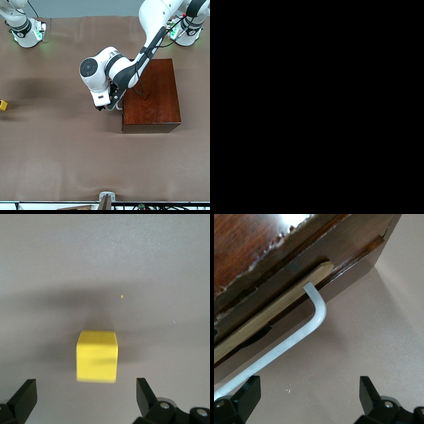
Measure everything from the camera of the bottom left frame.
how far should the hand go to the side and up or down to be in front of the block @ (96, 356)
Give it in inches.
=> right: 0.4; up: 0.5
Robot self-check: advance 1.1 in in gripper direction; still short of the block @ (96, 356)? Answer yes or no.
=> yes
